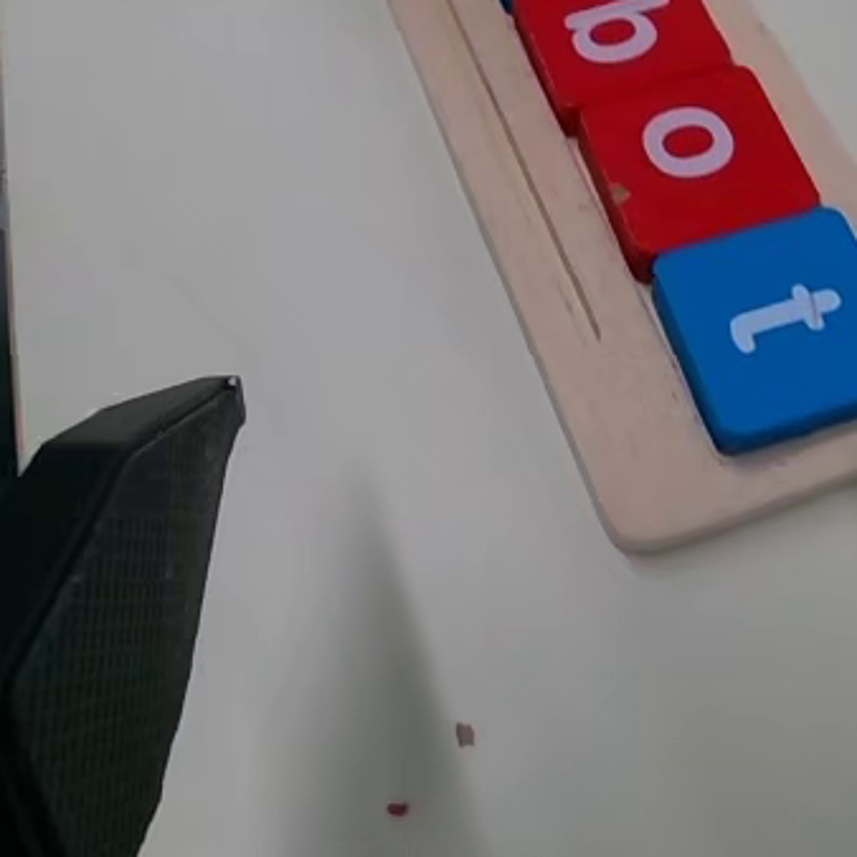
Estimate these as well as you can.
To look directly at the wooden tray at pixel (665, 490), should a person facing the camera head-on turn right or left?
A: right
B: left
B

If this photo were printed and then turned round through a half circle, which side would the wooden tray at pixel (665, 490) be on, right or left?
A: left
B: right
A

